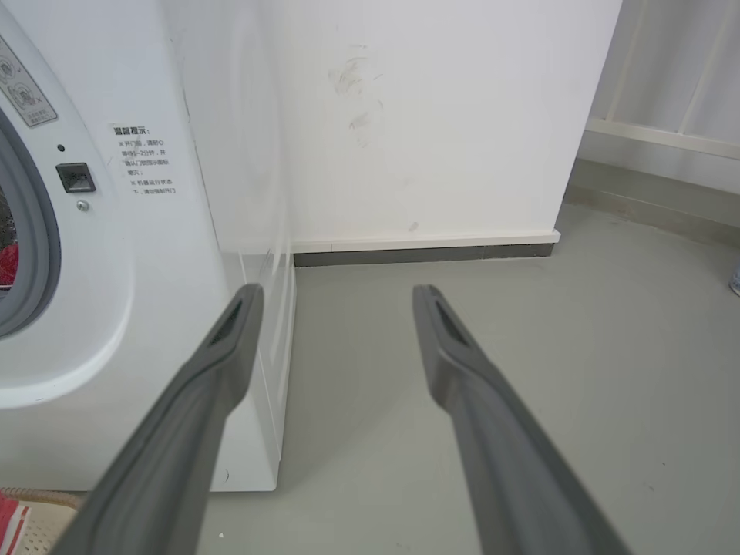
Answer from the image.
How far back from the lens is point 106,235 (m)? Maybe 0.288 metres.
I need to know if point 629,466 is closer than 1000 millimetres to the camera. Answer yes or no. yes
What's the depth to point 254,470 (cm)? It's 48.7 centimetres away.
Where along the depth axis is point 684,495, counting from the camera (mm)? Point 684,495 sits about 569 millimetres away.
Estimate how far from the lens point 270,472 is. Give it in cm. Point 270,472 sits about 49.4 centimetres away.
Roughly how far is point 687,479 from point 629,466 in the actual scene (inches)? They're about 3.1 inches apart.
